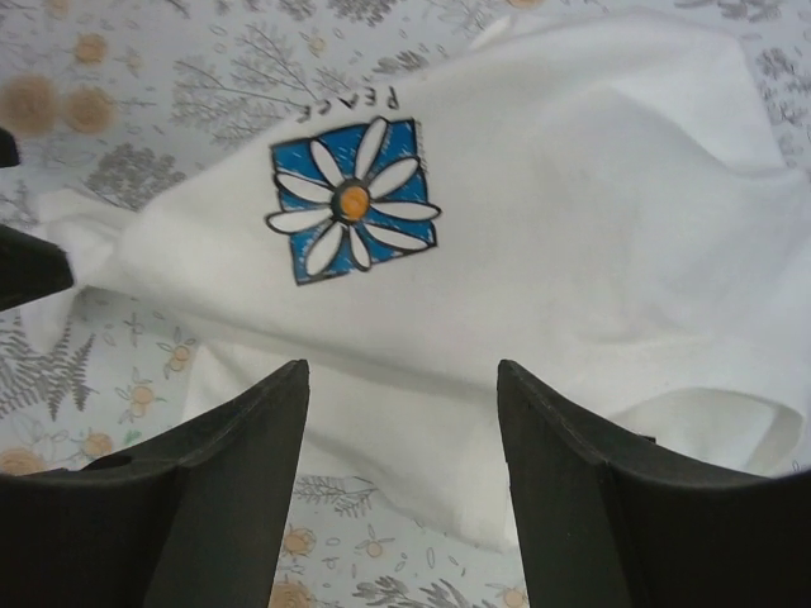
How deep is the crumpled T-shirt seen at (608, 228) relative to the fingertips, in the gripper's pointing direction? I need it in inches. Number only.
4.5
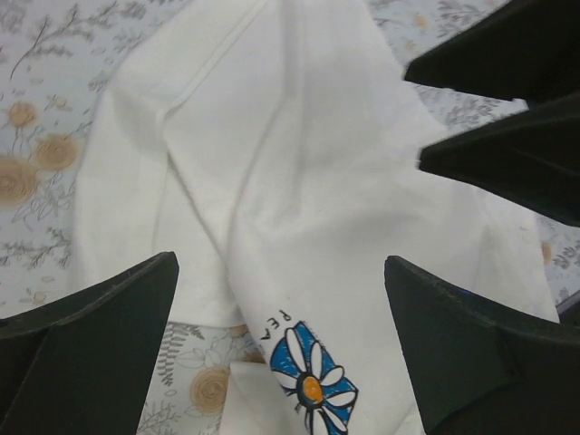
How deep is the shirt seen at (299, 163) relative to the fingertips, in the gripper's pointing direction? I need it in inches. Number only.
7.5
